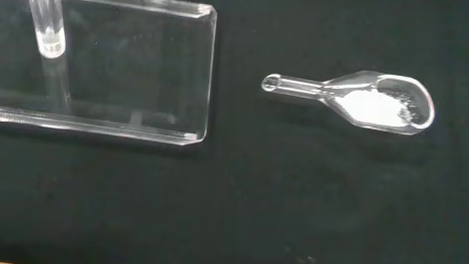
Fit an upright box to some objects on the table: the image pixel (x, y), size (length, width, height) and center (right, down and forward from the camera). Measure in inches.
glass weighing scoop: [399, 105], [4.0, 1.2, 0.8], [2.8, -0.9, 15.1] in

